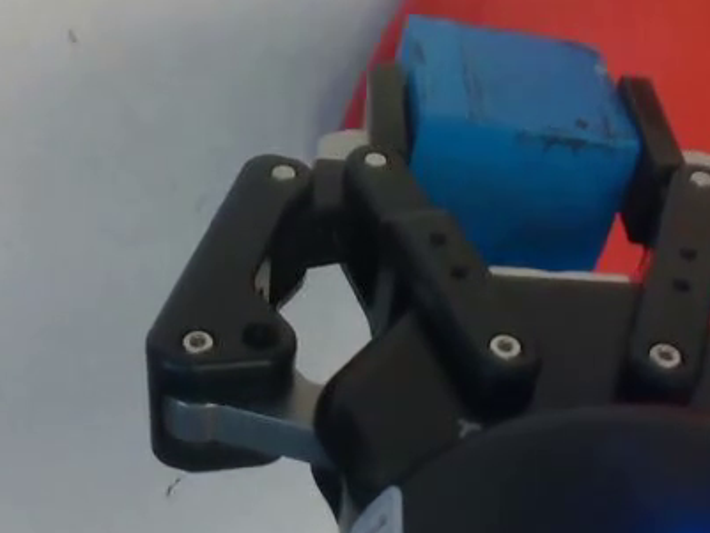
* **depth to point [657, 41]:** 39 centimetres
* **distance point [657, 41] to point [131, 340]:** 25 centimetres
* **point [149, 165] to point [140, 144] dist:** 1 centimetre
